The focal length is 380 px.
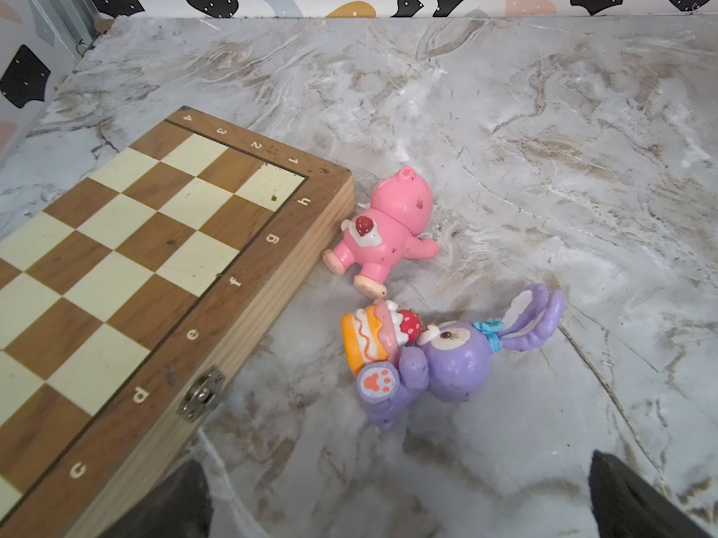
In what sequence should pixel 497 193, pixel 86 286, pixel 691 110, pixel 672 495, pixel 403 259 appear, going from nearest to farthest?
1. pixel 672 495
2. pixel 86 286
3. pixel 403 259
4. pixel 497 193
5. pixel 691 110

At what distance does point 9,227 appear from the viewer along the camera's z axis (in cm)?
24.4

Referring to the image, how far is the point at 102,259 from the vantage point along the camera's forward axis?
7.17 inches

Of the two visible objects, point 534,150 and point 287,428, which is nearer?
point 287,428

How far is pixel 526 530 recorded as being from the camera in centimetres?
13.6

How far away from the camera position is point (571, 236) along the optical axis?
0.206 metres

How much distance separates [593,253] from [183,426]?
21.1 centimetres

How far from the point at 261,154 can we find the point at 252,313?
0.293 feet

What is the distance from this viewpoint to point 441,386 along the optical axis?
14.3 centimetres

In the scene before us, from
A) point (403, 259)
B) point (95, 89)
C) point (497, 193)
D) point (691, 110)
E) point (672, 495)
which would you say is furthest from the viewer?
point (95, 89)

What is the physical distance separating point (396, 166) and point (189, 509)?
0.203 m

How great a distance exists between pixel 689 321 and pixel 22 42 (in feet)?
1.781

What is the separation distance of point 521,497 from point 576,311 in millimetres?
87

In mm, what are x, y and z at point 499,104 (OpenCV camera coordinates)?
(107, -117, 277)

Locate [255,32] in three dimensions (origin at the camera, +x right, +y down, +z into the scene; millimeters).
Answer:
(-92, -202, 356)

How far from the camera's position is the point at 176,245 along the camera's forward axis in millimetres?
183

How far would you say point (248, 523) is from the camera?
0.485 ft

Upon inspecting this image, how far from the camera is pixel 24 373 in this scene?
0.156 meters

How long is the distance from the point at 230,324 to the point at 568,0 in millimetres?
450

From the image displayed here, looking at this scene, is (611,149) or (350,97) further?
(350,97)

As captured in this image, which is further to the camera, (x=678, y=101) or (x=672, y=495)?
(x=678, y=101)

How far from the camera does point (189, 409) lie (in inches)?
6.12

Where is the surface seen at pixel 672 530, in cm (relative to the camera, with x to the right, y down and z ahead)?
(5.6, 4.3, 6.2)
